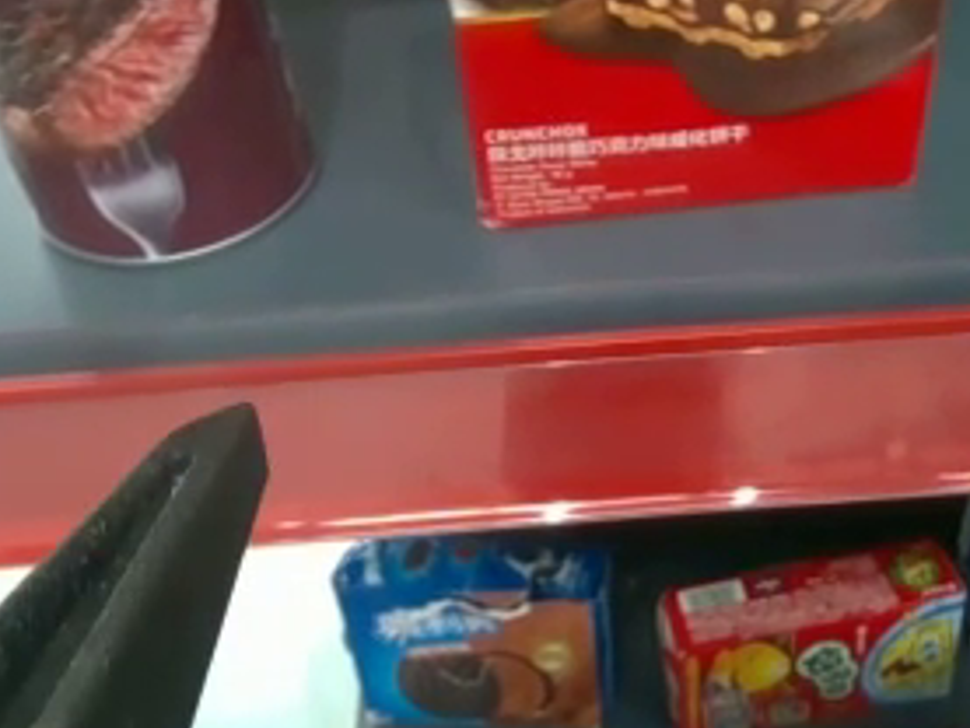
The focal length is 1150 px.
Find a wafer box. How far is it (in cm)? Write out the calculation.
Pixel: (698, 15)
Edges: (460, 52), (933, 52)
Apparent size = 933 - 460 = 473 px
Real size ≈ 9.5 cm
Distance = focal length × real size / apparent size = 1150 × 9.5 / 473 = 23.1 cm
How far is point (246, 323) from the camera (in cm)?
23.9
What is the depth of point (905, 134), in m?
0.246
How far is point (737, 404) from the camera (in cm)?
23.9
